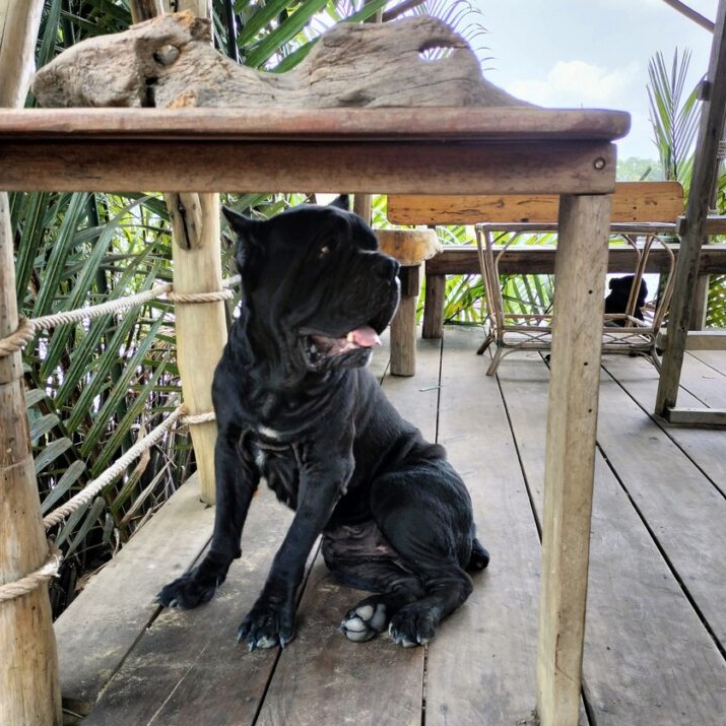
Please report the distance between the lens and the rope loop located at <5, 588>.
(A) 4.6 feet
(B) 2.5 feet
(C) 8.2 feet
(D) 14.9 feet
A
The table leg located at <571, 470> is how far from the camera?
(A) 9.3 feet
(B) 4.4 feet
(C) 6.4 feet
B
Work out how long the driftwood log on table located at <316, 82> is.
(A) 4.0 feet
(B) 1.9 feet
B
